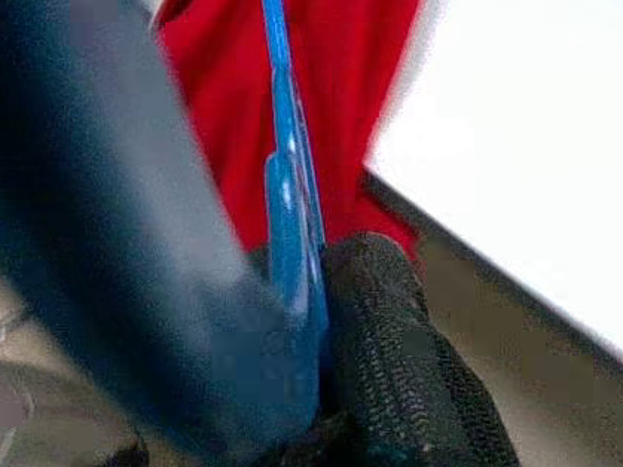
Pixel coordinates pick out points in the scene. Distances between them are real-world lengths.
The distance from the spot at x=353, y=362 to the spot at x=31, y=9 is 4.5 centimeters.
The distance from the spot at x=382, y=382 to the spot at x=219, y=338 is 1.9 centimeters.
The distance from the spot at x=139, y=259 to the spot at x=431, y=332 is 3.3 centimeters.
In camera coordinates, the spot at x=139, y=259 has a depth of 6.3 centimeters.
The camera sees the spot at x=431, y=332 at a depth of 6.9 centimeters.
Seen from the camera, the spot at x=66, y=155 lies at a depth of 5.4 centimeters.
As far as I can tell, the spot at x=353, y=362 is 6.4 centimeters from the camera.
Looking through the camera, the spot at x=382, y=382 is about 6.1 centimeters away.
